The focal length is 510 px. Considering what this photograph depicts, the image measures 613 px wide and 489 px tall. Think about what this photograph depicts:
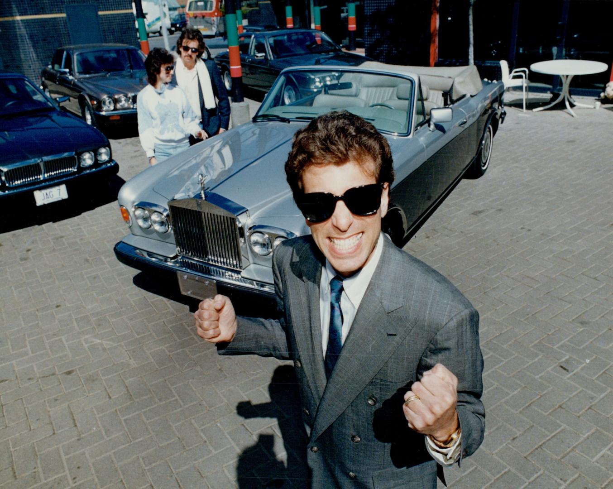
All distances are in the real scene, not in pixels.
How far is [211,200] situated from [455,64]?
40.3 ft

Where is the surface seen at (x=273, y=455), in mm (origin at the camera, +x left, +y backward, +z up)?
(201, -3119, -1288)

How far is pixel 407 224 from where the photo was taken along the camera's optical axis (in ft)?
16.1

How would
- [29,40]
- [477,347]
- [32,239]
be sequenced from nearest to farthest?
[477,347] < [32,239] < [29,40]

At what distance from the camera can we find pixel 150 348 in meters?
4.15

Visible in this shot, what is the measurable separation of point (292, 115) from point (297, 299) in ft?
12.9

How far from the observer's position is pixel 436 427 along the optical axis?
1.29 meters

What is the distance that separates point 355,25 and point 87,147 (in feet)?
48.9

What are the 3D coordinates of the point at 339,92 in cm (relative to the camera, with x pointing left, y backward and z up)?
(-35, -542, 161)

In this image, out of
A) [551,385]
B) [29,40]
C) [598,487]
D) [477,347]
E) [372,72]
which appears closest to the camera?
[477,347]

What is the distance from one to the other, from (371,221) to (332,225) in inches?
4.7

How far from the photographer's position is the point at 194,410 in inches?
138

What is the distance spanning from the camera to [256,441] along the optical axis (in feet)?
10.6

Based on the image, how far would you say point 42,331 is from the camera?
14.6 feet

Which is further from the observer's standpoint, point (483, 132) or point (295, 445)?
point (483, 132)

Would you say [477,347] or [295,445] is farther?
[295,445]

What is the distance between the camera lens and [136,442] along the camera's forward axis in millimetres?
3258

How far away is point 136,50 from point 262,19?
18874 millimetres

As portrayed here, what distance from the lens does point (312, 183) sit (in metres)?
1.60

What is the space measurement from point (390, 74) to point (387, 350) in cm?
431

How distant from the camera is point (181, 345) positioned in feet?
13.7

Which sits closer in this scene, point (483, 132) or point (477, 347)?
point (477, 347)

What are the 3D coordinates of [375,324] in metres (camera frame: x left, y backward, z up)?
(-0.21, -1.56, -0.24)
